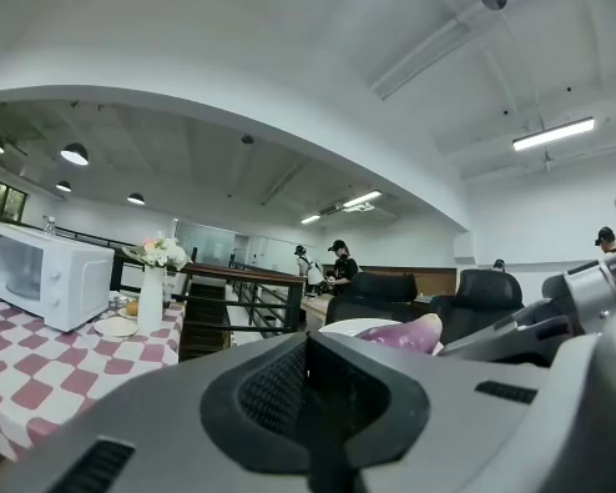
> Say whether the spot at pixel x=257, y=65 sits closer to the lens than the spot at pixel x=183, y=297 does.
no
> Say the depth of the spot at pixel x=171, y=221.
roughly 449 cm
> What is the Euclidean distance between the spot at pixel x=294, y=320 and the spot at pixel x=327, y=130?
roughly 167 cm
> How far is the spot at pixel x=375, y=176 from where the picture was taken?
roughly 186 cm
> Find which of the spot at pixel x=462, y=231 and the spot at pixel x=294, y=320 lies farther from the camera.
the spot at pixel x=462, y=231
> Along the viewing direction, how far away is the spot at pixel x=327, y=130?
roughly 156 cm
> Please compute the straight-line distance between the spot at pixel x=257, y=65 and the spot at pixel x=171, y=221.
roughly 475 cm
